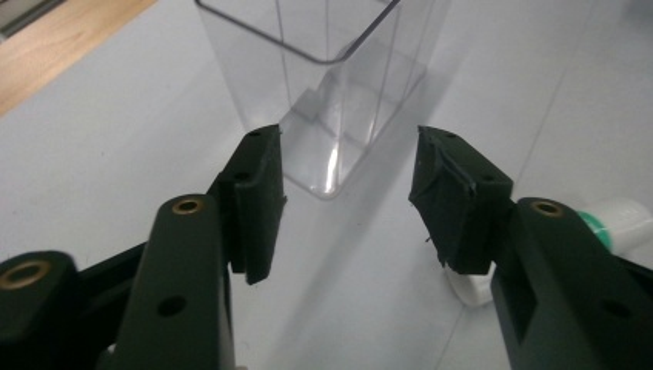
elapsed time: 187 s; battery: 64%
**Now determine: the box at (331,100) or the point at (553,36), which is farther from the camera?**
the point at (553,36)

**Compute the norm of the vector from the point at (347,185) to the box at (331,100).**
about 3.4 inches

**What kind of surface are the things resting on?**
They are on a smooth, pale grey or white surface.

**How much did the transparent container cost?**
I can't tell its price from the photo.

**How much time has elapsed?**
187 seconds

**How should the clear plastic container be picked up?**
Grip one of its walls gently but firmly, without squeezing hard enough to crack the plastic.

